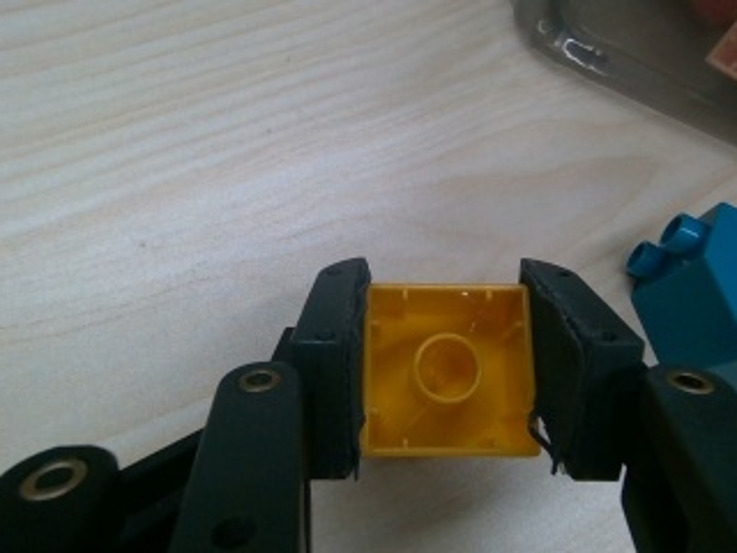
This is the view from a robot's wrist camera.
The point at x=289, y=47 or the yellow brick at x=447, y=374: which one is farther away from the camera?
point at x=289, y=47
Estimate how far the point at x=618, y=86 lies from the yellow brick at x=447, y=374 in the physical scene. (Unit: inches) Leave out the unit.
4.7
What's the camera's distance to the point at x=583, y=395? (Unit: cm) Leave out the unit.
7.2
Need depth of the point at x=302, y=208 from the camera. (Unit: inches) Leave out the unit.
5.5
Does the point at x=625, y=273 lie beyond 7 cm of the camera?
yes
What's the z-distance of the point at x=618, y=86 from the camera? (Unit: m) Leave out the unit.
0.155
